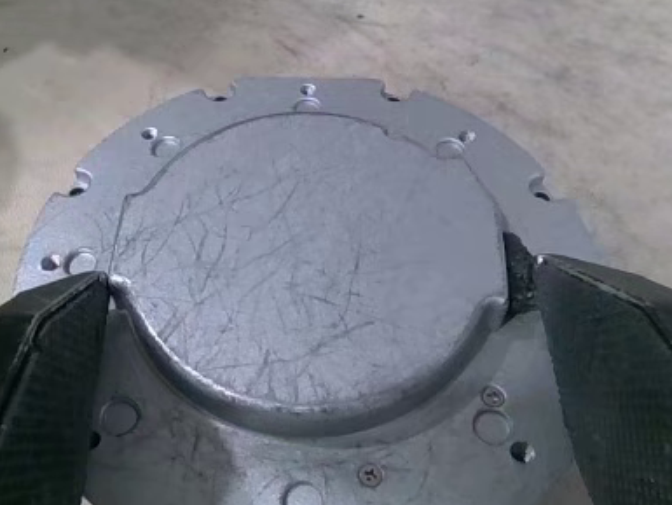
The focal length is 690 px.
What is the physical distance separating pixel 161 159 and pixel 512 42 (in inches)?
4.76

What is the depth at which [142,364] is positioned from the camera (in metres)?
0.095

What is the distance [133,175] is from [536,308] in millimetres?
68

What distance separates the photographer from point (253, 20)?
0.198 meters

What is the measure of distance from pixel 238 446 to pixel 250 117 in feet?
0.194

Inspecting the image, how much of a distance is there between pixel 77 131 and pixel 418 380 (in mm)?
119

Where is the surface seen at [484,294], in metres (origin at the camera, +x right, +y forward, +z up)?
(0.020, 0.099, -0.006)

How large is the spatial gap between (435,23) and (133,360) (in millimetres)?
145

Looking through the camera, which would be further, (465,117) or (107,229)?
(465,117)

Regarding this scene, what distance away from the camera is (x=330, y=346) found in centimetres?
9.3

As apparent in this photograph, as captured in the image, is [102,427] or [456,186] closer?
[102,427]

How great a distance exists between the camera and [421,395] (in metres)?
0.093

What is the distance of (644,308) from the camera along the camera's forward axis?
0.079 metres

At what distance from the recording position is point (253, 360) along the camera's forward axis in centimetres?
9.1

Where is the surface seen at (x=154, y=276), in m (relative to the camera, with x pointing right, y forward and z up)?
(-0.026, 0.098, -0.004)

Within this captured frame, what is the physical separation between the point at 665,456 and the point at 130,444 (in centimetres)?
6.3

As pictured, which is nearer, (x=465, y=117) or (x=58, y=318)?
(x=58, y=318)

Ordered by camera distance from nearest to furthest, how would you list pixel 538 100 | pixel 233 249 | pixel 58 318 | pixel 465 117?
pixel 58 318
pixel 233 249
pixel 465 117
pixel 538 100

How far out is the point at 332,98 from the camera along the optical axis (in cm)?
12.8

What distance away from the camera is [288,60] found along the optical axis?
0.189 metres

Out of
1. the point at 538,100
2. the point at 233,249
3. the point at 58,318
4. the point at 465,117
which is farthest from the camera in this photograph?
the point at 538,100

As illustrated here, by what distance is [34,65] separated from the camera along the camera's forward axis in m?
0.182

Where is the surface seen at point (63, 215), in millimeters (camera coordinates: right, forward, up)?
(-45, 109, 6)
